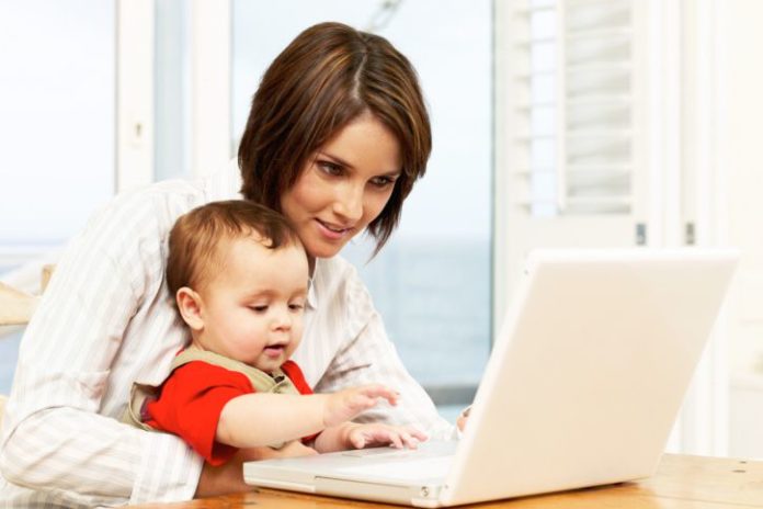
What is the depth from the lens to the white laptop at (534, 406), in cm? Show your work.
Opposite edges: (242, 468), (681, 406)
True size across the line of sight ≈ 35.5 cm
Size in the image = √((681 − 242)² + (468 − 406)²) = 443 px
Focal length ≈ 2080 px
Distance = focal length × true size / size in the image = 2080 × 35.5 / 443 = 166.7 cm
